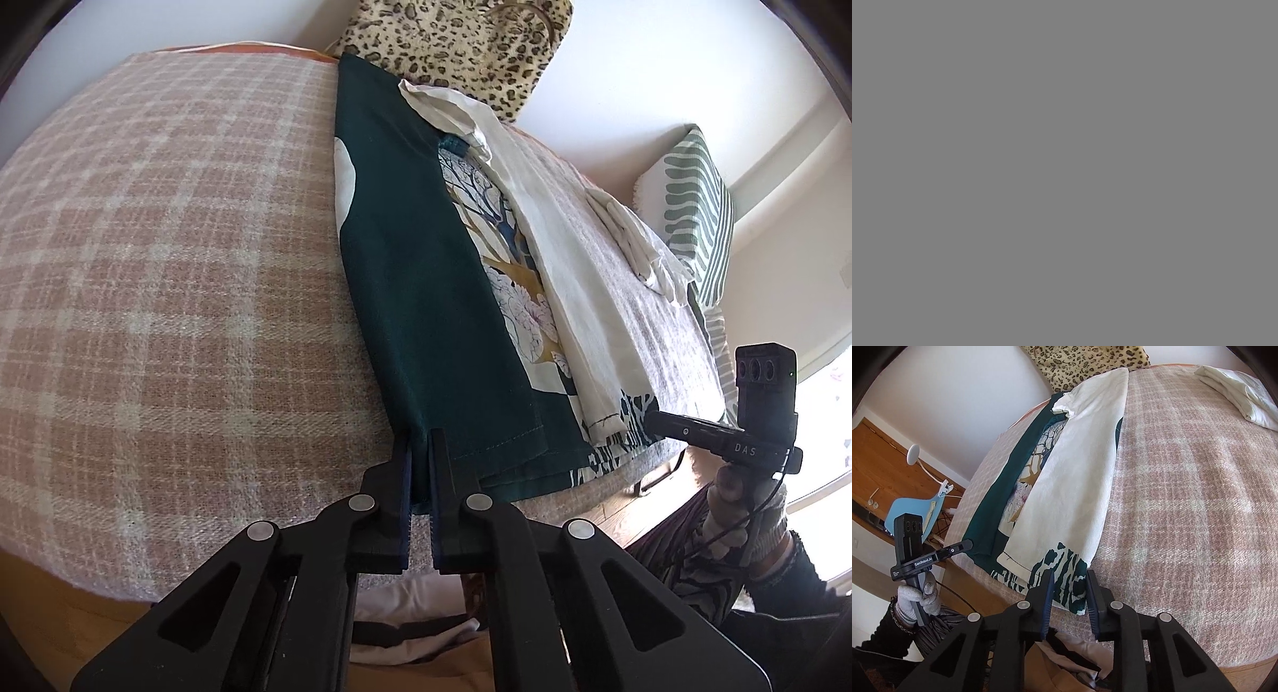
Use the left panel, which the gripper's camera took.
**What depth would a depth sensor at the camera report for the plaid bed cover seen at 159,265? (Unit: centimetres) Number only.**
11.0

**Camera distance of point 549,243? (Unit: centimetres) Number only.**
27.2

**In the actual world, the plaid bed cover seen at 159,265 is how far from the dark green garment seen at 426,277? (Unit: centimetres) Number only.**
13.4

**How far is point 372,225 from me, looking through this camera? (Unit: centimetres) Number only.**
16.7

